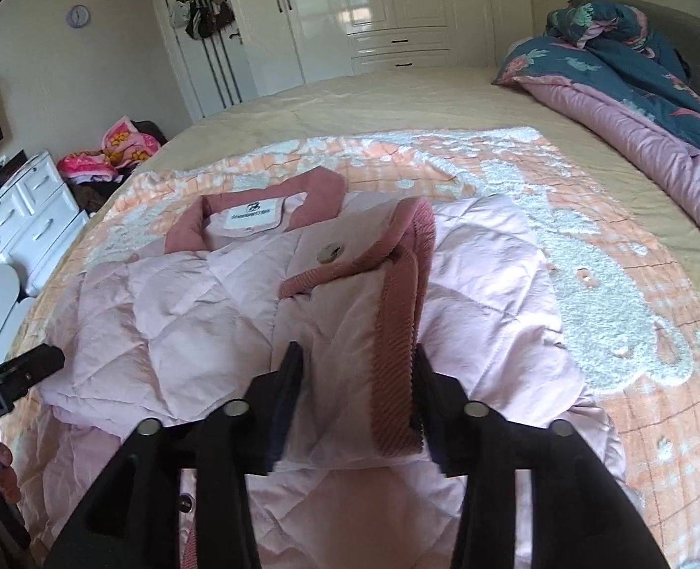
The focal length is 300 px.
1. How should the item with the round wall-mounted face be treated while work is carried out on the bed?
Leave it undisturbed on the wall.
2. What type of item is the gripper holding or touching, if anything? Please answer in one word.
Jacket
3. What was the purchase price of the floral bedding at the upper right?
The photo cannot show that.
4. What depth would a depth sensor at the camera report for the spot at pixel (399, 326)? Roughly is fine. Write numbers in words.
Four inches.
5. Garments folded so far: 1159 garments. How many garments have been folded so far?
A total of 1159 garments have been folded so far.
